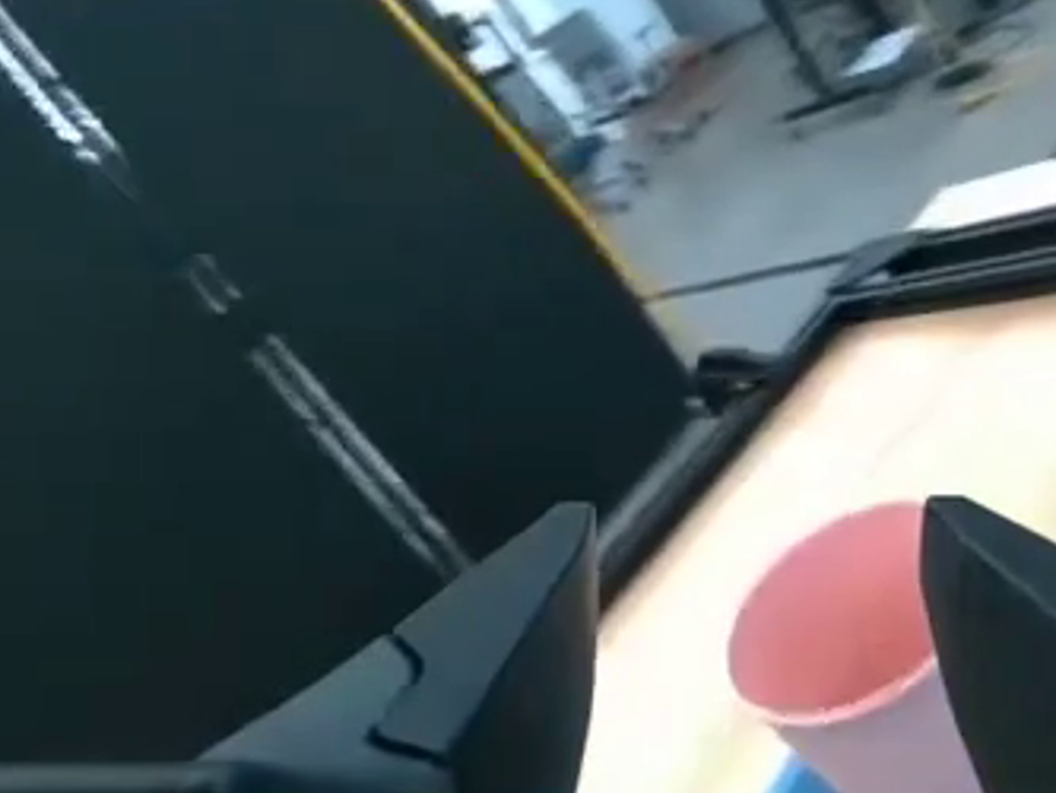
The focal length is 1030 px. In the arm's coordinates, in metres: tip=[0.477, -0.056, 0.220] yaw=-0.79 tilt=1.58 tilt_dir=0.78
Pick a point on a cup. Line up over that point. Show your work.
Cup: pixel (854, 661)
Spot straight below the gripper: below the picture
Offset right in the picture ≈ -0.021 m
Offset up in the picture ≈ 0.148 m
Picture right, in the arm's axes = (cos(yaw), sin(yaw)) = (cos(-0.79), sin(-0.79)) = (0.704, -0.710)
Picture up, in the arm's axes = (-sin(yaw), cos(yaw)) = (0.710, 0.704)
Move = offset right * picture right + offset up * picture up = -0.021 * (0.704, -0.710) + 0.148 * (0.710, 0.704) = (0.090, 0.119) m
New position = tip + move = (0.477, -0.056) + (0.090, 0.119) = (0.567, 0.063) m
Length of the move = sqrt(0.090^2 + 0.119^2) = 0.149 m
Lined up already (within 0.02 m)? 0.149 >= 0.02, so no
